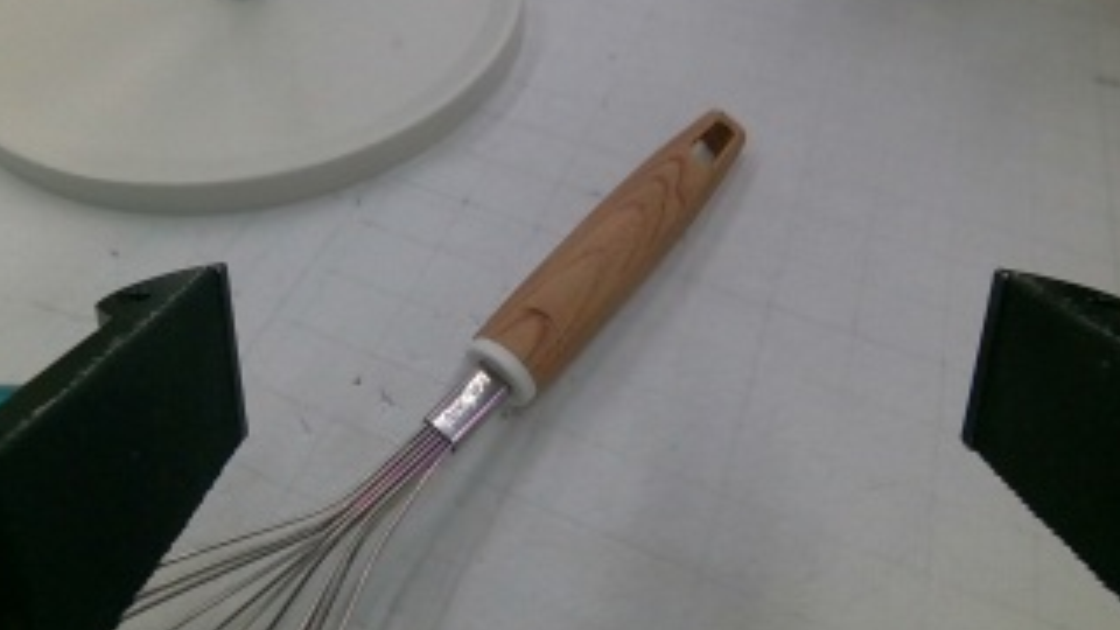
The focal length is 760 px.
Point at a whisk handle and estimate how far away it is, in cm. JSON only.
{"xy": [540, 327], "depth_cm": 18.6}
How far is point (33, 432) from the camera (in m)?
0.058
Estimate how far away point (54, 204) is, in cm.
23.1
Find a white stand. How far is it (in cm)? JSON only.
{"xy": [169, 96], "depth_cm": 24.7}
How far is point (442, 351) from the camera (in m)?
0.204
